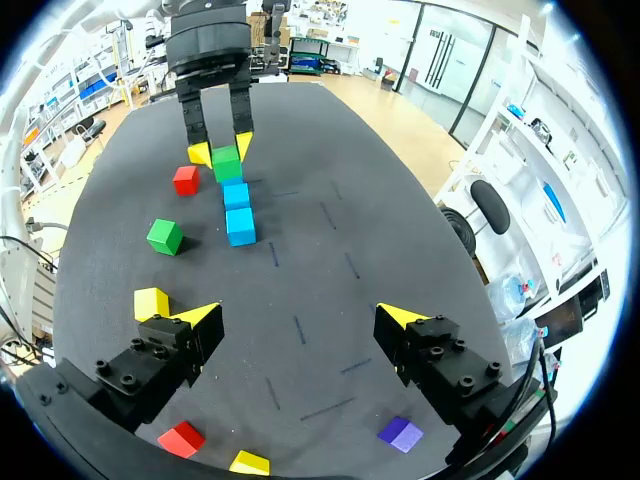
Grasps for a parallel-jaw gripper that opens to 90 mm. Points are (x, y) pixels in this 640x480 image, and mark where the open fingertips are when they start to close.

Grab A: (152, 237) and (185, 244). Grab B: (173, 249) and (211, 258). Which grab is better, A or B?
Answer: A

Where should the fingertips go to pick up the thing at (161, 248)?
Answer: [[157, 266], [176, 218]]

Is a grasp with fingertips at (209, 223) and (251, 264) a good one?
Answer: No

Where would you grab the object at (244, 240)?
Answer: [[221, 235], [263, 228]]

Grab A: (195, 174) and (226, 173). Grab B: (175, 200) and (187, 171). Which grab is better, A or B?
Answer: B

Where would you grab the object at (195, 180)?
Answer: [[171, 185], [207, 184]]

